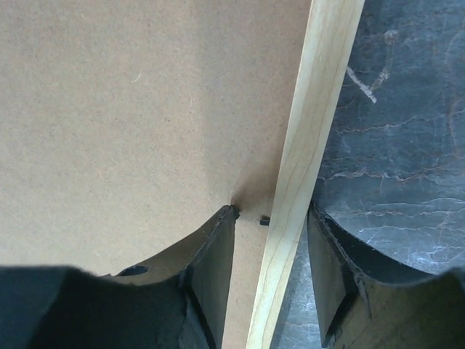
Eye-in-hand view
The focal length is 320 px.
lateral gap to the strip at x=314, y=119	Right 0.7 inches
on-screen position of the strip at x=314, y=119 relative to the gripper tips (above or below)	Above
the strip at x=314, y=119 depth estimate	4.7 inches
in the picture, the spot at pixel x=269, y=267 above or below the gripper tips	Below
